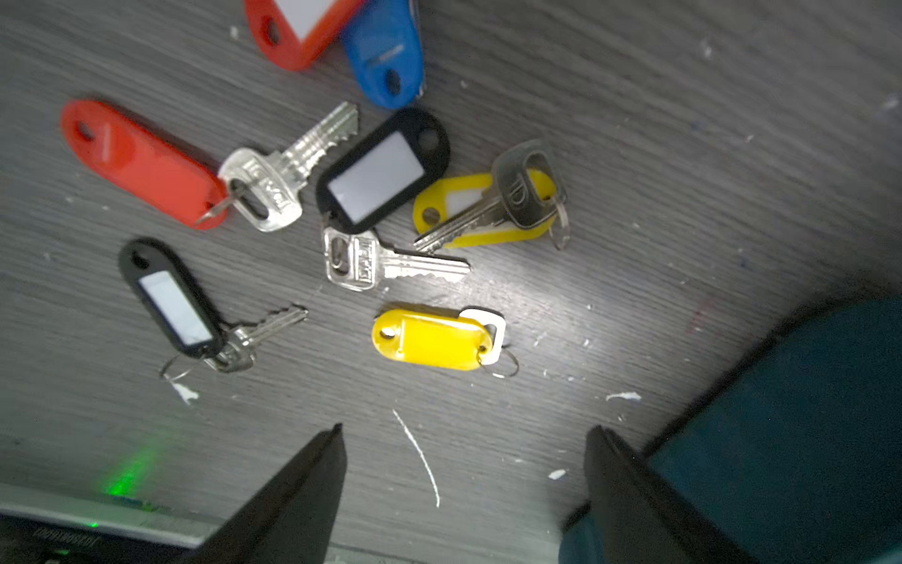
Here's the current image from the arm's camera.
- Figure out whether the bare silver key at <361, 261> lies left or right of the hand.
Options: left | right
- left
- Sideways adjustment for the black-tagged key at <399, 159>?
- left: 1.8 centimetres
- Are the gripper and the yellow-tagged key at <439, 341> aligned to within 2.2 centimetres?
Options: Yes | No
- Yes
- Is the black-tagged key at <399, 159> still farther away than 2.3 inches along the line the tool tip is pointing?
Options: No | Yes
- No
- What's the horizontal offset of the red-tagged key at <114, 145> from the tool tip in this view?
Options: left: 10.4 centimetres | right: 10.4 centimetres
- left: 10.4 centimetres
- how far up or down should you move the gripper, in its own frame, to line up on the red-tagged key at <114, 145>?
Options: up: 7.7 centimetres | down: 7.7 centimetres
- up: 7.7 centimetres
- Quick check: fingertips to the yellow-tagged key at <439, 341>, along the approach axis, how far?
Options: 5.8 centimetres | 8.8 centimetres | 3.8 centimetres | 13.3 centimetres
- 3.8 centimetres
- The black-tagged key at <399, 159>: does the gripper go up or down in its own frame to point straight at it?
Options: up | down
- up
